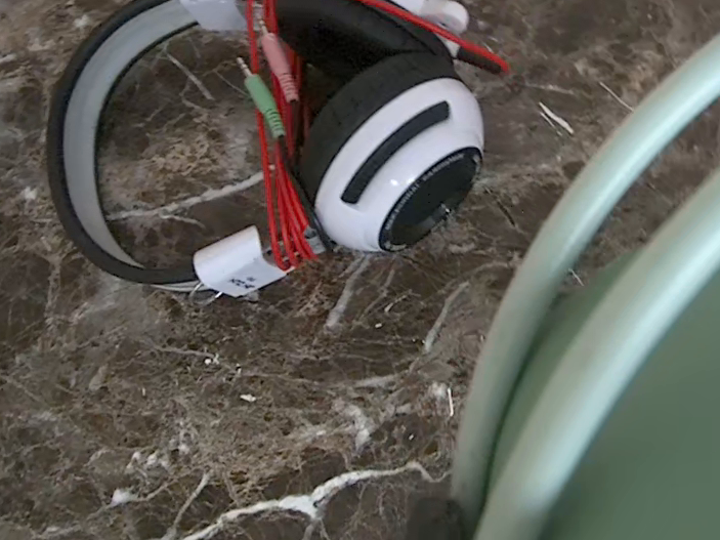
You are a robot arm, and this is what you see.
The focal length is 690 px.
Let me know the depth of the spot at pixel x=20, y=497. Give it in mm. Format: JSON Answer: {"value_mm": 383}
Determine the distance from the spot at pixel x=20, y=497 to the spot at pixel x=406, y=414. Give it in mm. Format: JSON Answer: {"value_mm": 186}
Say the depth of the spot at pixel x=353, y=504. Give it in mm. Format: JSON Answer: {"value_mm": 365}
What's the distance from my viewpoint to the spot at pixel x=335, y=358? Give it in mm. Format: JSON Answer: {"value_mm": 381}
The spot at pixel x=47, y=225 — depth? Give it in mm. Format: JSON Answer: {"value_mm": 413}
